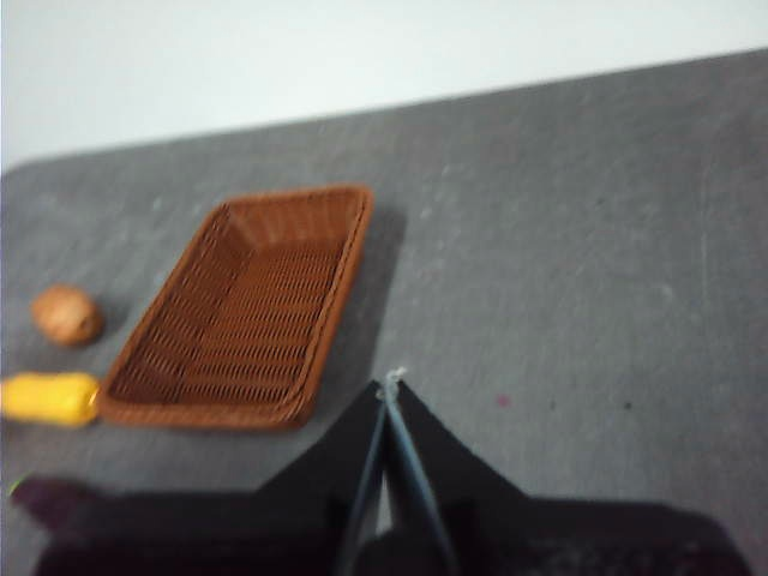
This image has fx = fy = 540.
<question>Find the left/right offset of the basket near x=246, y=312 relative to the tips of the gripper.</question>
<answer>left 5.9 in</answer>
<question>How far should the end effector advance along its axis to be level with the basket?</question>
<answer>~15.4 in</answer>
